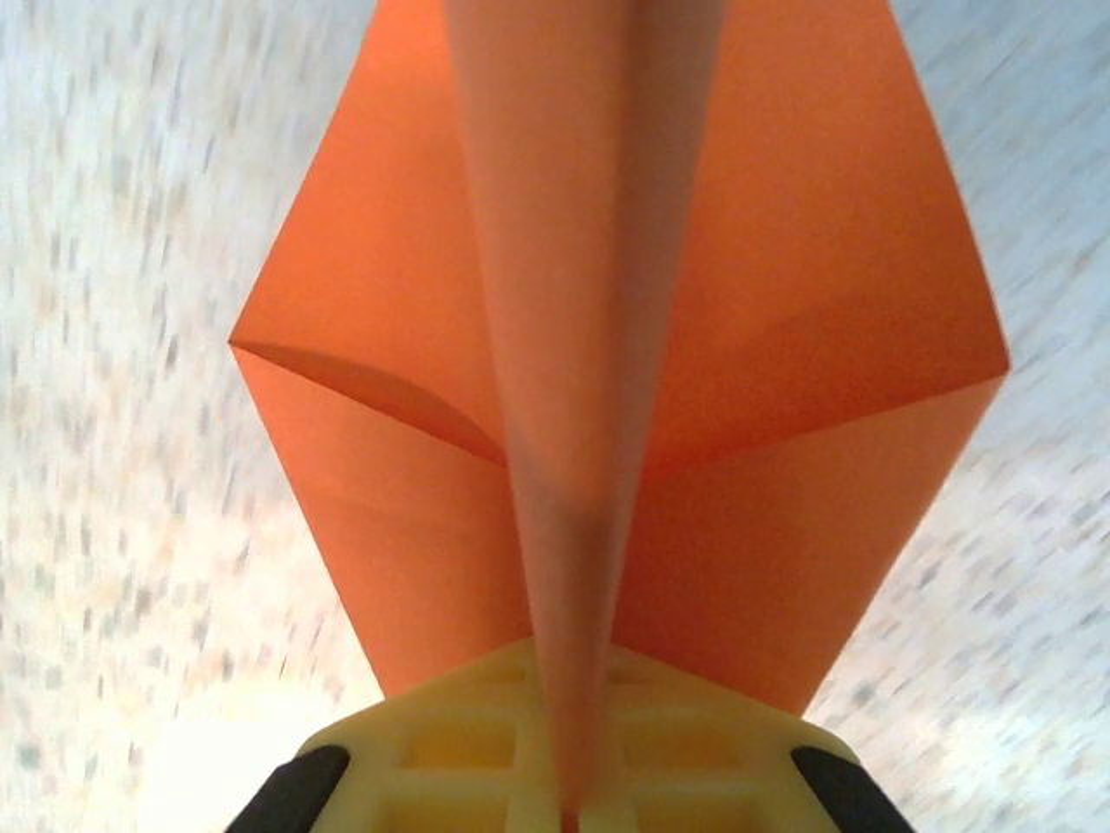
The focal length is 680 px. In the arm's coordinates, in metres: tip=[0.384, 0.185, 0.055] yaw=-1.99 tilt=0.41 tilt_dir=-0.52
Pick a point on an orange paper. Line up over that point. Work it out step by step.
Orange paper: pixel (835, 363)
Where the gripper would land: (557, 583)
Gap right in the picture ≈ 0.032 m
Gap up in the picture ≈ 0.043 m
Picture right, in the arm's axes = (cos(yaw), sin(yaw)) = (cos(-1.99), sin(-1.99)) = (-0.407, -0.913)
Picture up, in the arm's axes = (-sin(yaw), cos(yaw)) = (0.913, -0.407)
Move = gap right × picture right + gap up × picture up = 0.032 × (-0.407, -0.913) + 0.043 × (0.913, -0.407) = (0.026, -0.047) m
Goal = tip + move = (0.384, 0.185) + (0.026, -0.047) = (0.410, 0.138) m
Length of the move = √(0.026² + (-0.047)²) = 0.054 m
Lined up before moving (within 0.02 m)? 0.054 ≥ 0.02, so no
